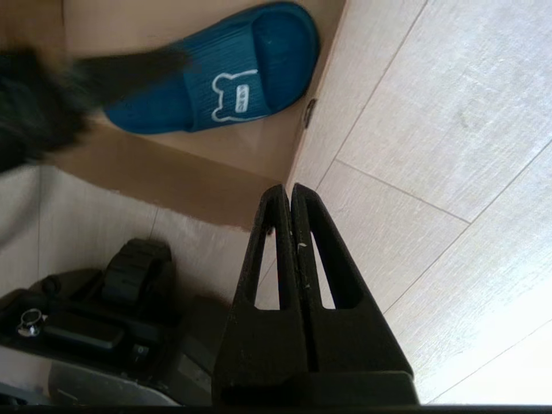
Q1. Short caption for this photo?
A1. Blue slipper in a cardboard box

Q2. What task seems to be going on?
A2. A robot seems to be placing slippers into a cardboard box or taking them out.

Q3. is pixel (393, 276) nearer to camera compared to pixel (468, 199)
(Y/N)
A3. N

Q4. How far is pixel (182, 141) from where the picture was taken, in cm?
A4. Approximately 49.2 cm

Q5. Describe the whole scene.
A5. A wrist or gripper camera looks down at a pale wood-look floor, with black gripper fingers in the foreground. A blue slipper with a white animal-shaped outline lies in an open cardboard box at the top. Dark mechanical equipment is visible on the left, and bright light washes out the right side.

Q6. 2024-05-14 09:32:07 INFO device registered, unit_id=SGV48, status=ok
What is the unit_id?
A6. SGV48

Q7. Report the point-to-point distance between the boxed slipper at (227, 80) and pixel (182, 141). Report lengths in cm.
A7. Approximately 14.0 cm

